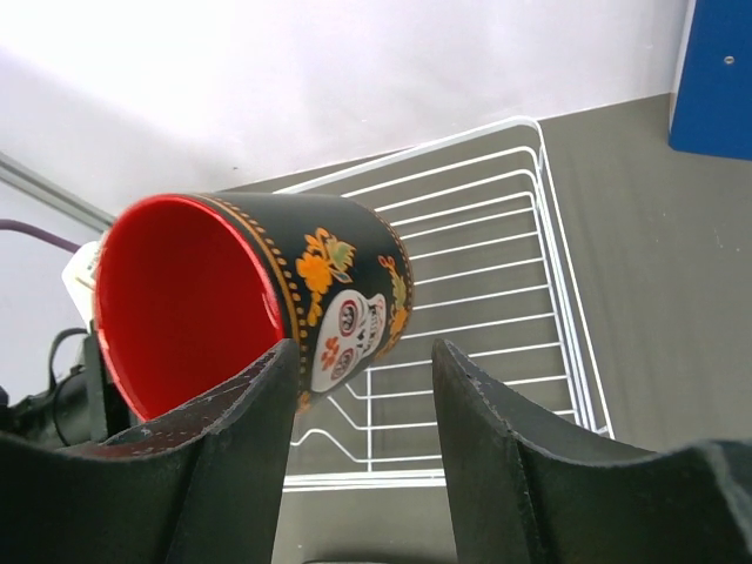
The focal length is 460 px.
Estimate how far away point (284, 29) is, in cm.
46.3
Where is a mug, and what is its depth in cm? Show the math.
Position in the image: (209, 276)
Edge pixels: (94, 311), (412, 287)
Size in pixels = √((412 − 94)² + (311 − 287)²) = 319 px
Physical size ≈ 13.5 cm
Depth = focal length × physical size ÷ size in pixels = 460 × 13.5 ÷ 319 = 19.5 cm
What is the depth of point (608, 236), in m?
0.452
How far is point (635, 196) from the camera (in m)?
0.457
